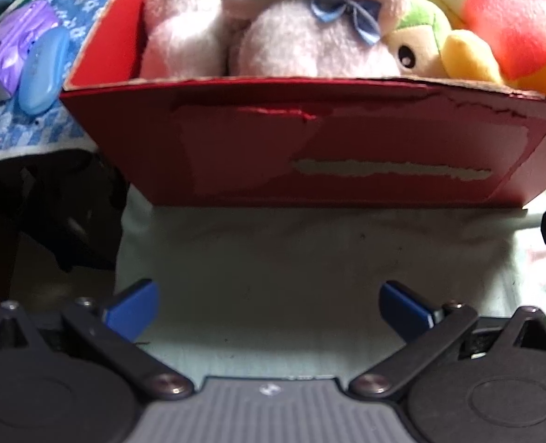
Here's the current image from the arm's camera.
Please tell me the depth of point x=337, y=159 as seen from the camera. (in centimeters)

17.4 cm

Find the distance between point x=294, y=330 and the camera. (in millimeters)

213 mm

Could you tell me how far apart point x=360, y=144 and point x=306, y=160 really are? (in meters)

0.030 m

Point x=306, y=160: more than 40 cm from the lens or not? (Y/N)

N

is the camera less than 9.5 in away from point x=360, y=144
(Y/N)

Y

